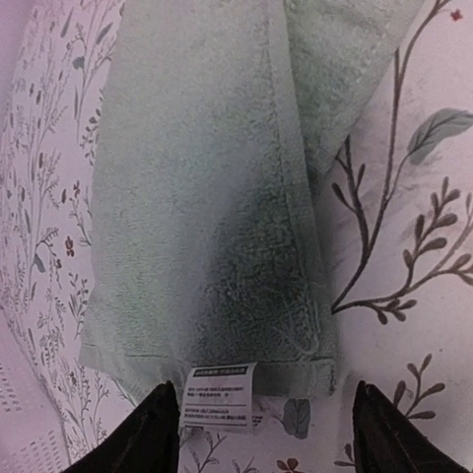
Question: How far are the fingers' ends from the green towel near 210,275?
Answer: About 54 mm straight-line.

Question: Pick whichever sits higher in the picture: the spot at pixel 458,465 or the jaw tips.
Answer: In the picture, the jaw tips appear higher than the spot at pixel 458,465.

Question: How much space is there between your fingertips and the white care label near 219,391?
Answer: 28 mm.

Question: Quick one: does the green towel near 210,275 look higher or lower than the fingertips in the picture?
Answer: The green towel near 210,275 is higher in the picture.

